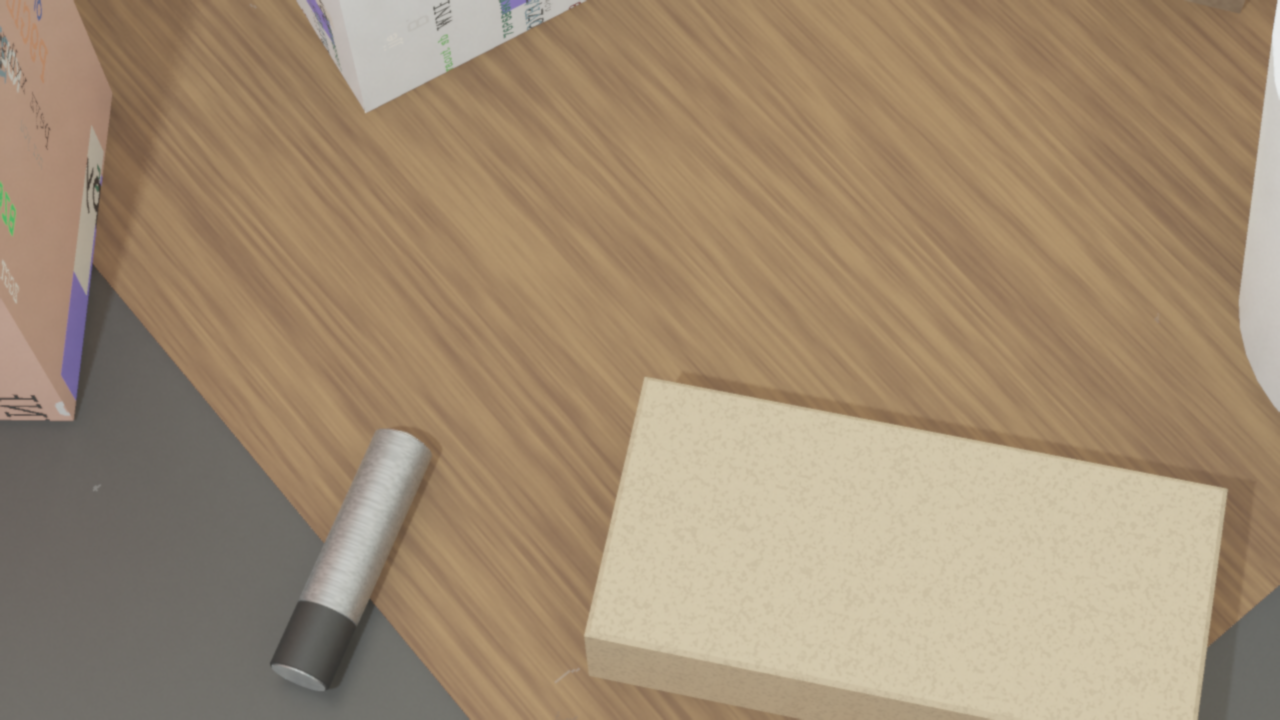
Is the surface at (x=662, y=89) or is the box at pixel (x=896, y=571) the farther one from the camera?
It's the surface at (x=662, y=89).
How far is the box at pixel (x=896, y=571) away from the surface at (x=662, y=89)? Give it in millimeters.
Straight line: 109 millimetres.
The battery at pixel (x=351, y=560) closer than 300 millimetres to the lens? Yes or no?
No.
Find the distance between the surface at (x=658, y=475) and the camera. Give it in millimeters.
402 millimetres or so.
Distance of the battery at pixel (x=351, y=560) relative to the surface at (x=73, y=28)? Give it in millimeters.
Just about 104 millimetres.
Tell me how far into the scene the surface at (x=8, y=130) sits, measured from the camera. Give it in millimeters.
The camera is 389 millimetres from the surface at (x=8, y=130).
